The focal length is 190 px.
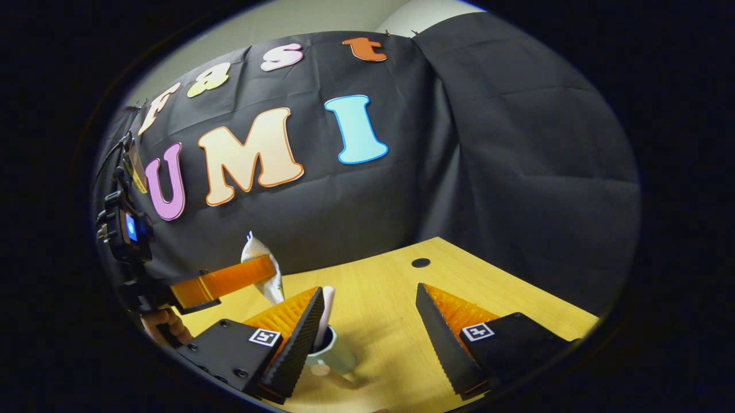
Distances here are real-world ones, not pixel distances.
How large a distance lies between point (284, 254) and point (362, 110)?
2.037 feet

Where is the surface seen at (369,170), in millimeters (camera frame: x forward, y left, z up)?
(589, -7, 156)

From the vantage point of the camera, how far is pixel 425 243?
62.4cm

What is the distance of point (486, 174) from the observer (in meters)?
0.600

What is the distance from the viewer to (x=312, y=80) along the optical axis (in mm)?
492

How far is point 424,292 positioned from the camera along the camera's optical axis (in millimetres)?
131

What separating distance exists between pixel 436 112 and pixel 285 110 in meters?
0.584

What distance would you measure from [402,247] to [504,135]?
0.627 metres

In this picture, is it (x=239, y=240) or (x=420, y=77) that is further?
(x=420, y=77)

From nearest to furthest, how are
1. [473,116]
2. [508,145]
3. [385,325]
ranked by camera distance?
[385,325] → [508,145] → [473,116]

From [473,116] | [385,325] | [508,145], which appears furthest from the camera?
[473,116]

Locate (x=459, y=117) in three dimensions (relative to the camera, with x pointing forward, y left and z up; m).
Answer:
(0.614, -0.393, 0.458)

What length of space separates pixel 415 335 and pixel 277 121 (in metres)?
0.735

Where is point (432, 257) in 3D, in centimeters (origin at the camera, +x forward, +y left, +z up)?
(51.5, -19.5, -15.5)

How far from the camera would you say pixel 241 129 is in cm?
45.5

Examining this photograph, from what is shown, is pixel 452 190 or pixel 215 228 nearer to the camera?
pixel 215 228

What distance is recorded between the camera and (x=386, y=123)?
579 mm

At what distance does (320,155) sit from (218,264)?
0.602 meters

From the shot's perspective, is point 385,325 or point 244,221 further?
point 244,221

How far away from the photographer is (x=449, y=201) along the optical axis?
2.224 ft

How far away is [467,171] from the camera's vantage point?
67.4 cm

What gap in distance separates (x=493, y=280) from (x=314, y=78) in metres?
0.902

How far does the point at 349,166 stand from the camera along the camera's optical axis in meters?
0.574
